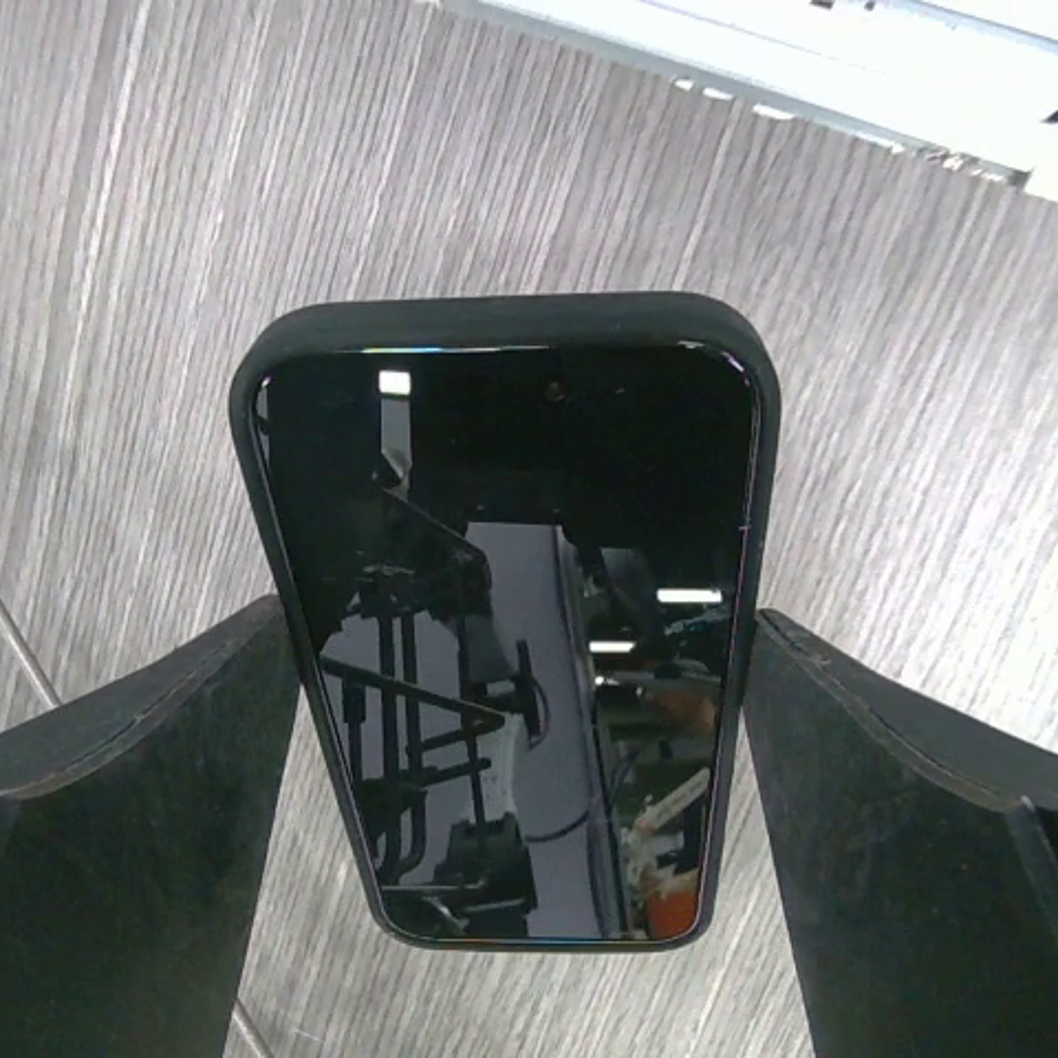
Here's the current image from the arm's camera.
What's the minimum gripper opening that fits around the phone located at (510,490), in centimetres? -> Side to side, the width of the phone located at (510,490) is about 7.2 centimetres.
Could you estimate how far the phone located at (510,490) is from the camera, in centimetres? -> The phone located at (510,490) appears at a camera distance of 12.3 centimetres.
